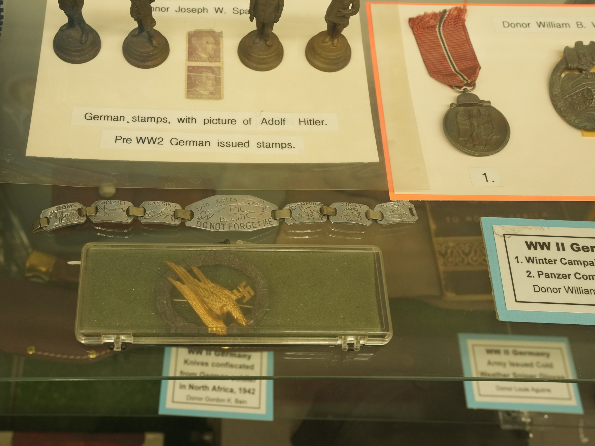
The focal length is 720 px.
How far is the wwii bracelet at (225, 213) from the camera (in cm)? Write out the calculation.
Opposite edges: (42, 213), (416, 213)
Physical span ~ 18.9 cm
Span in the image = 416 - 42 = 374 px
Depth = focal length * physical span / span in the image = 720 * 18.9 / 374 = 36.4 cm
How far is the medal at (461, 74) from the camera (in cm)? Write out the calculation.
Opposite edges: (437, 12), (485, 155)
Physical span ~ 8.6 cm
Span in the image = sqrt((485 - 437)**2 + (155 - 12)**2) = 151 px
Depth = focal length * physical span / span in the image = 720 * 8.6 / 151 = 41.0 cm
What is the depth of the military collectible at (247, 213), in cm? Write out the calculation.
Opposite edges: (40, 213), (415, 213)
Physical span ~ 18.9 cm
Span in the image = 415 - 40 = 375 px
Depth = focal length * physical span / span in the image = 720 * 18.9 / 375 = 36.3 cm
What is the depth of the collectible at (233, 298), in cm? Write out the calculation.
Opposite edges: (77, 296), (387, 296)
Physical span ~ 14.5 cm
Span in the image = 387 - 77 = 310 px
Depth = focal length * physical span / span in the image = 720 * 14.5 / 310 = 33.7 cm
